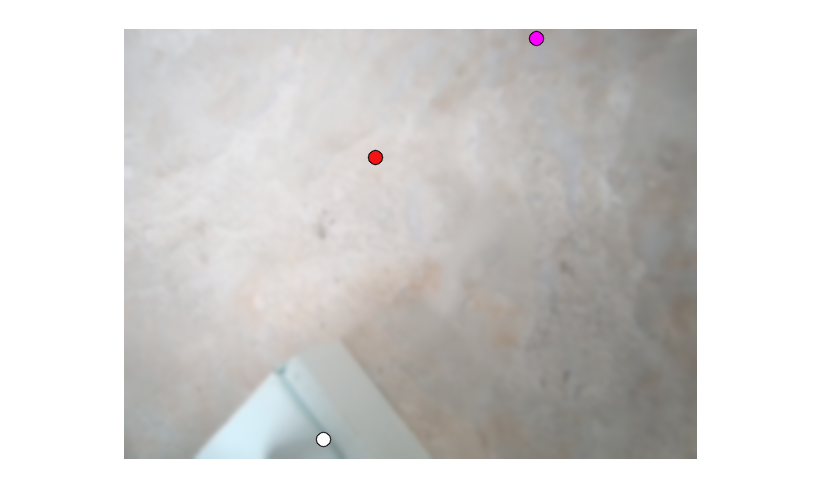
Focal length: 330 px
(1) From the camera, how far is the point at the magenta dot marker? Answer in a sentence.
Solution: The estimated depth of the point at the magenta dot marker from the camera is 126 millimetres.
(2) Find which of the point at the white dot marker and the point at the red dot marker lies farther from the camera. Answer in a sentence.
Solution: In this photo, of the point at the white dot marker and the point at the red dot marker, the more distant one is the point at the red dot marker.
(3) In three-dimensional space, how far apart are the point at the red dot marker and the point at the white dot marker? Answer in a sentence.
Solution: The Euclidean distance from the point at the red dot marker to the point at the white dot marker measures 95 millimetres.
